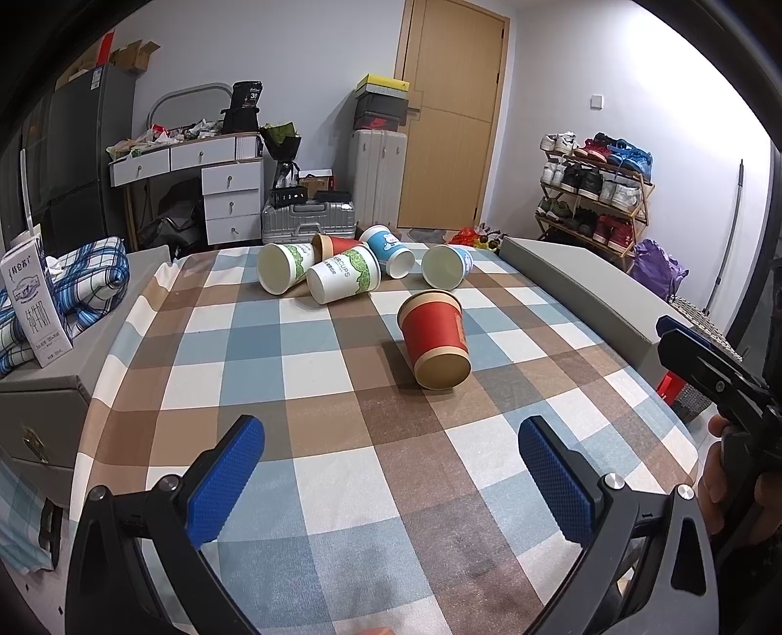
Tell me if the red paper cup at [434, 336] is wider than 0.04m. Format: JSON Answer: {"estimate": true}
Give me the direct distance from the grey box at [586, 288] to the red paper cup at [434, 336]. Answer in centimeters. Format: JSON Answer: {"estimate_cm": 37.3}
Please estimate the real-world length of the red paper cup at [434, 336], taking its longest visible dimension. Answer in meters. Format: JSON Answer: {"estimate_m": 0.101}
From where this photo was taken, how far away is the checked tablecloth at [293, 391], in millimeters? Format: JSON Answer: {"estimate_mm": 265}
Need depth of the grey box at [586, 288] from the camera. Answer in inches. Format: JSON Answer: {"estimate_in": 17.9}
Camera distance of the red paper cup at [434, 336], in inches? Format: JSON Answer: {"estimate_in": 10.7}
